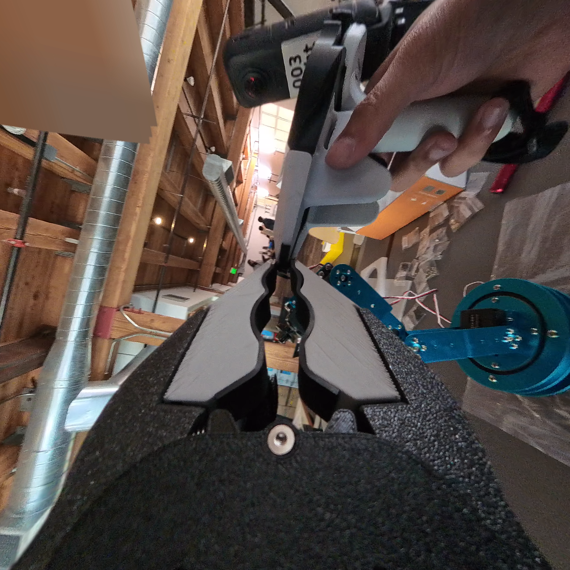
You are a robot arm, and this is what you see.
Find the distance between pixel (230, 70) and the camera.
The depth is 180 mm.
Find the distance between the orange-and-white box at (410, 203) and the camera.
The depth is 518 mm.
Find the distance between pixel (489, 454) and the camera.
The depth is 306 mm.
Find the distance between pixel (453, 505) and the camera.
The depth is 43 mm.
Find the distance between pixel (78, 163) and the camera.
The depth is 2083 mm.
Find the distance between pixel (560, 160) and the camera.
The depth is 305 mm.
